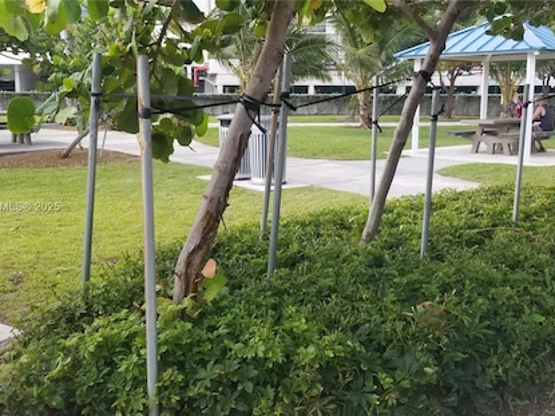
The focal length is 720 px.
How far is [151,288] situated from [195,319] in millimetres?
499

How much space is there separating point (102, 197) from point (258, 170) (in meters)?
2.30

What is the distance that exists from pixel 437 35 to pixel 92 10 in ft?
8.57

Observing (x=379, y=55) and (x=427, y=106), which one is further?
(x=427, y=106)

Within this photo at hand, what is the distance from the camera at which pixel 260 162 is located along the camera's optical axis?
10474 millimetres

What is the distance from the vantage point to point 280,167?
3733 mm

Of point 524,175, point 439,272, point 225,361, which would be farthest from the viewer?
point 524,175

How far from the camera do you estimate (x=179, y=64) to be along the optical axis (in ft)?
11.8

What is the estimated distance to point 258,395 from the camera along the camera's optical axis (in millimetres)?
2791

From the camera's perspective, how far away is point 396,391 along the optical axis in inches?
112

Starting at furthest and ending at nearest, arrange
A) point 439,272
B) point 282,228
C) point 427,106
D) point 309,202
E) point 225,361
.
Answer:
point 427,106
point 309,202
point 282,228
point 439,272
point 225,361

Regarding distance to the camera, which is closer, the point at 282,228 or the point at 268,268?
the point at 268,268

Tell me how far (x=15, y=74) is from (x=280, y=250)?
45301 millimetres

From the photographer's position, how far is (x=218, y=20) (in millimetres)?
3350

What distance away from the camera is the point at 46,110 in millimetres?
3248

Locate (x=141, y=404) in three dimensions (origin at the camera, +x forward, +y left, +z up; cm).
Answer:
(278, 52, -75)

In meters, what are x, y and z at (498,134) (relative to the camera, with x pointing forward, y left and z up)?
(15.29, -4.72, 1.58)

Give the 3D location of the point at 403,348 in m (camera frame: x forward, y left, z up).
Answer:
(3.10, -0.54, -0.60)

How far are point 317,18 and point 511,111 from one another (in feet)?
53.2

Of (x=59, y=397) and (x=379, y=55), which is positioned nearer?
(x=59, y=397)

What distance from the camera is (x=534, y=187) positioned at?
7.28 m

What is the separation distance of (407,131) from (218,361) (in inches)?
94.5

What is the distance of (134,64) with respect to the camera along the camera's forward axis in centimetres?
353
